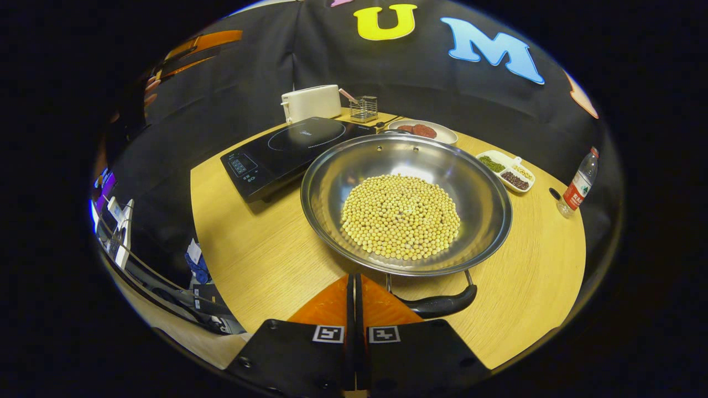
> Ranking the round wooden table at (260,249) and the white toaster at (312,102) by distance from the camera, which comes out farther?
the white toaster
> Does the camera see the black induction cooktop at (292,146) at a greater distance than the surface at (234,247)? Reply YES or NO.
YES
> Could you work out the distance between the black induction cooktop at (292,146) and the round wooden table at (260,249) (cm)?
24.6 centimetres
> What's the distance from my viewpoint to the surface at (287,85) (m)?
0.752 metres
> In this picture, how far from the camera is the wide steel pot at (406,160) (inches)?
11.9 inches
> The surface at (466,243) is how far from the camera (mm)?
191 millimetres
